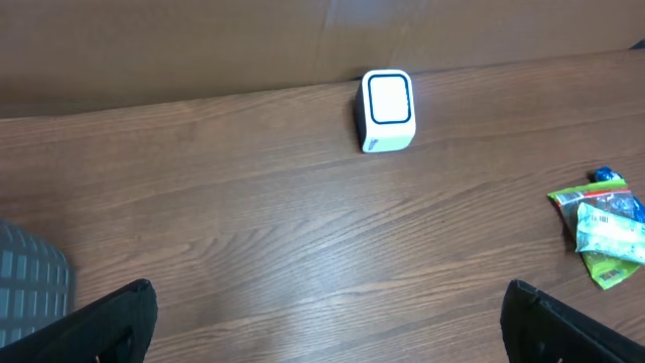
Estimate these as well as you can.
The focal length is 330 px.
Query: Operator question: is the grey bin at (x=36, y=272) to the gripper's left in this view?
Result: yes
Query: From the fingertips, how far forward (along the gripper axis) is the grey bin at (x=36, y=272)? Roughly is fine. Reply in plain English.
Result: Looking down the gripper's axis, the fingertips are behind the grey bin at (x=36, y=272) by 21 centimetres.
